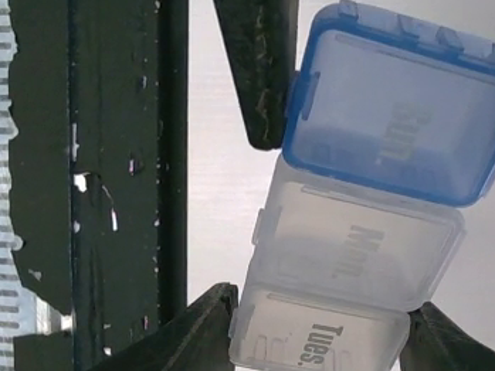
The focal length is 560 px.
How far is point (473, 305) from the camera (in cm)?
33.6
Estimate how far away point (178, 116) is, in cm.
35.5
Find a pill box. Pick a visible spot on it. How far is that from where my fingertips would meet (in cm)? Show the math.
Where the fingertips would meet: at (317, 301), depth: about 14.9 cm
Pill box: at (406, 106), depth: about 9.9 cm
Forward = object depth - fingertip depth = 9.9 - 14.9 = -5.0 cm
Right of the fingertips: about 1.7 cm
Down from the fingertips: about -4.1 cm
Distance = sqrt(forward^2 + right^2 + down^2) = sqrt((-5.0)^2 + 1.7^2 + (-4.1)^2) = 6.7 cm
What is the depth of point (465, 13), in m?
0.322
